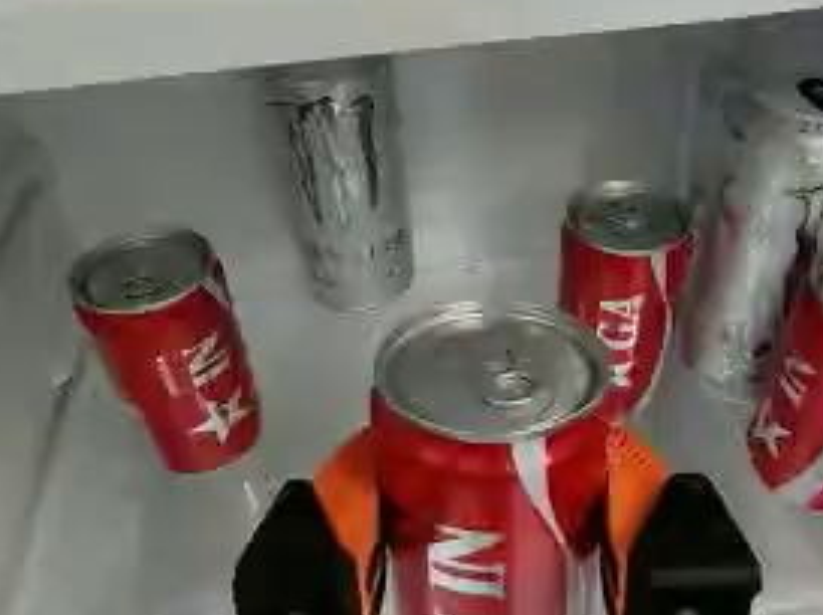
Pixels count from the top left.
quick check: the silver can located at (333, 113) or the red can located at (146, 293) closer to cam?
the red can

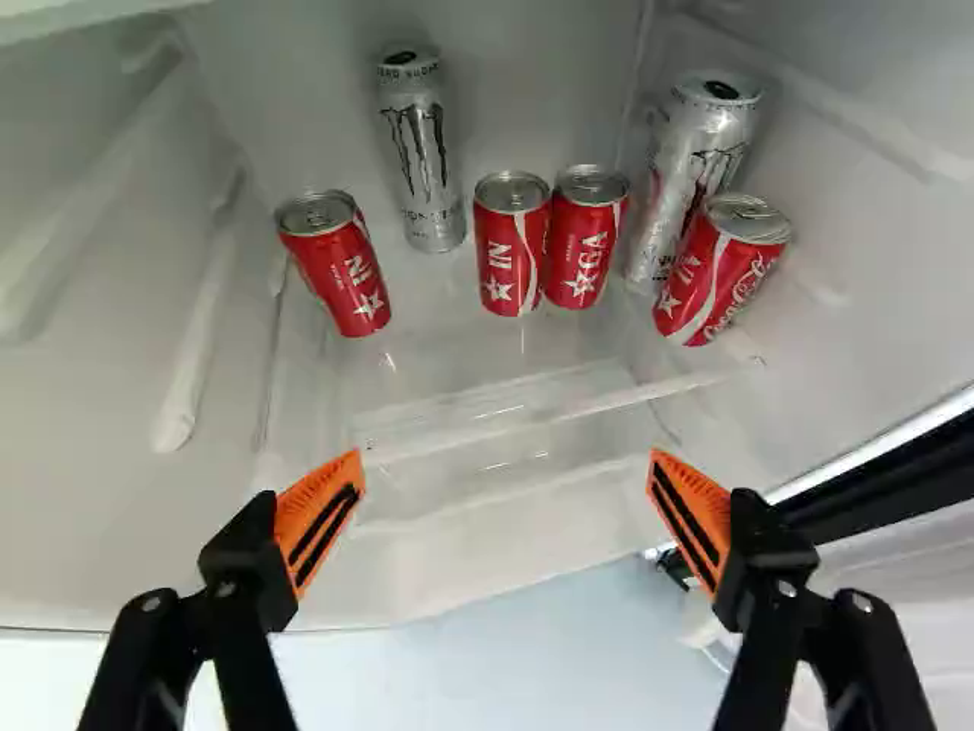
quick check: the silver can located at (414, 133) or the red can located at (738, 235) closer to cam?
the red can

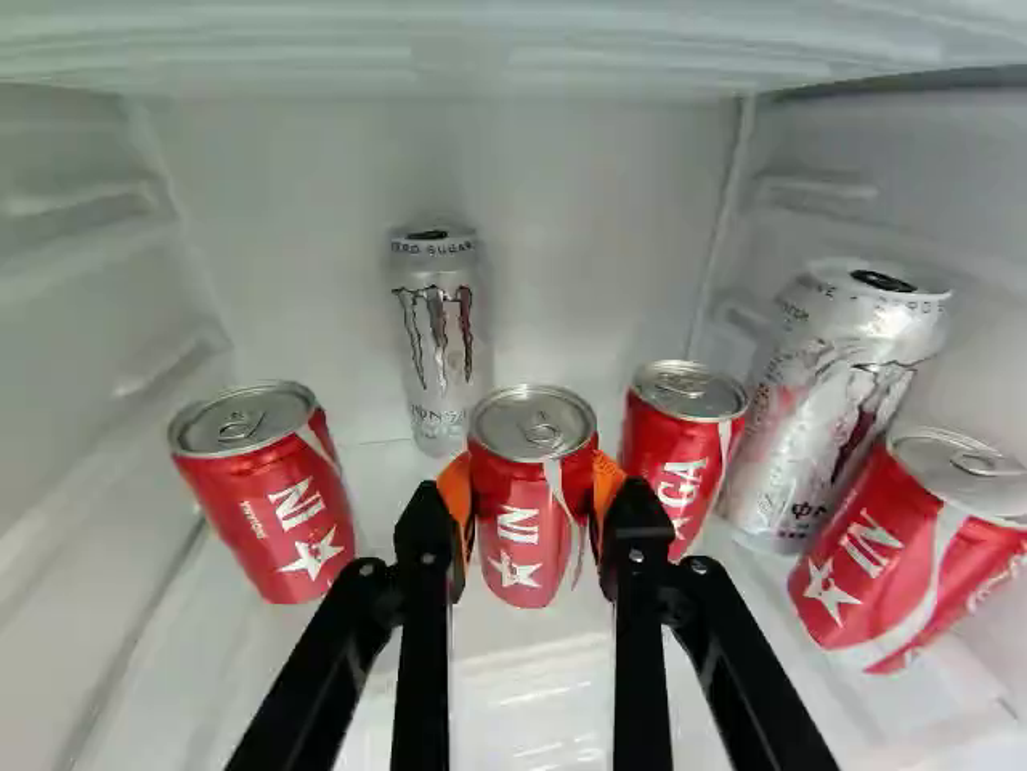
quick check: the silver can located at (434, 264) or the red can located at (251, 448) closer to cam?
the red can

